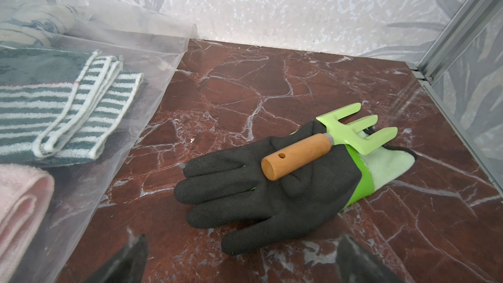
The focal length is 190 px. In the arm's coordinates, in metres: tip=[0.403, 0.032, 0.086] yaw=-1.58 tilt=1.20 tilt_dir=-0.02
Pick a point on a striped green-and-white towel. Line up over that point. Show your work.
Striped green-and-white towel: at (54, 98)
Where the gripper would land: (240, 271)
Offset right in the picture ≈ -0.226 m
Offset up in the picture ≈ 0.154 m
Picture right, in the arm's axes = (cos(yaw), sin(yaw)) = (cos(-1.58), sin(-1.58)) = (-0.009, -1.000)
Picture up, in the arm's axes = (-sin(yaw), cos(yaw)) = (1.000, -0.009)
Move = offset right · picture right + offset up · picture up = -0.226 · (-0.009, -1.000) + 0.154 · (1.000, -0.009) = (0.156, 0.225) m
Goal = tip + move = (0.403, 0.032) + (0.156, 0.225) = (0.559, 0.257) m
Length of the move = √(0.156² + 0.225²) = 0.274 m
Lined up before the move (within 0.02 m)? 0.274 ≥ 0.02, so no
